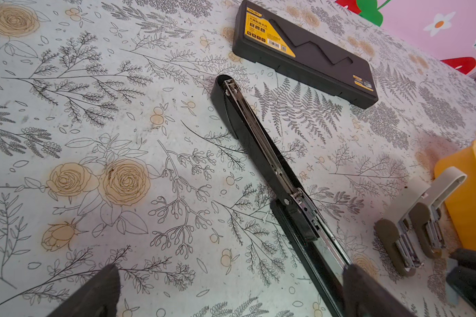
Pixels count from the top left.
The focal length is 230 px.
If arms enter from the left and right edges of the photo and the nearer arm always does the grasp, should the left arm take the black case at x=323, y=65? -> no
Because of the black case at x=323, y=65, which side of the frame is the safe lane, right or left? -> left
